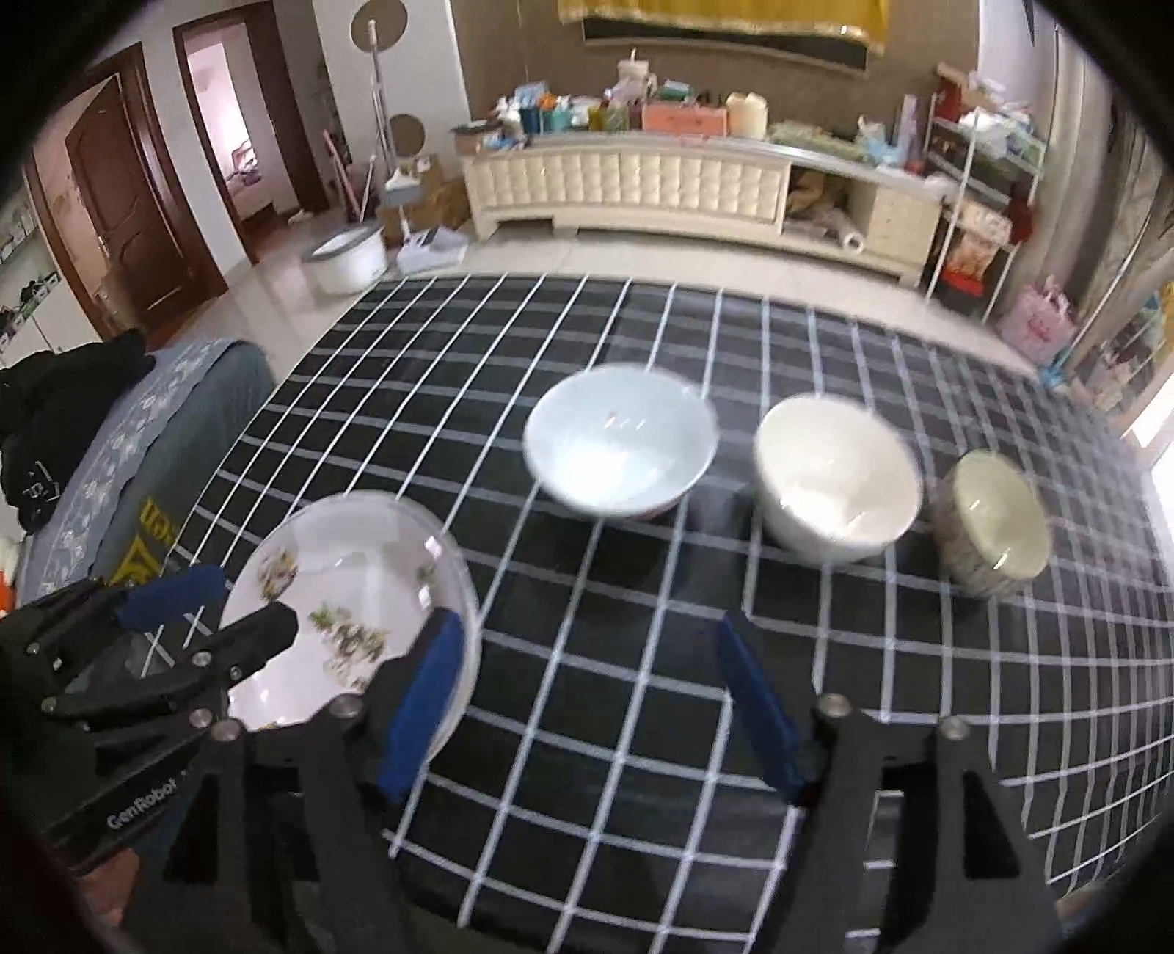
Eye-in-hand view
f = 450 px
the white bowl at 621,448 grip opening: 114 mm
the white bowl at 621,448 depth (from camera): 298 mm
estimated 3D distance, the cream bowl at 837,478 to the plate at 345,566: 328 mm
